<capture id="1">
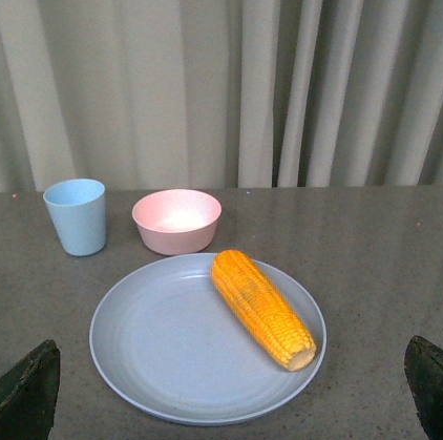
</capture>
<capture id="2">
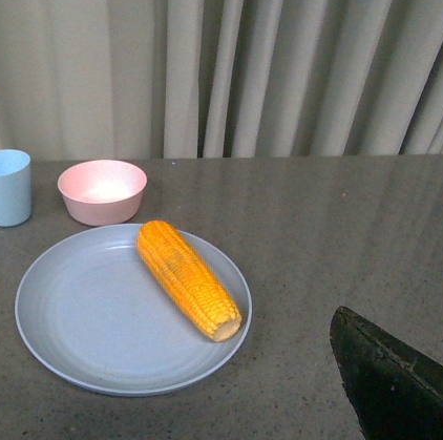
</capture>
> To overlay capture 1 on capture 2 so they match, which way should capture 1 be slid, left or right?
left
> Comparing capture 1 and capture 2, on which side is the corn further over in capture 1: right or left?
right
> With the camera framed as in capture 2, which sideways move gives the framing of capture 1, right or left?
left
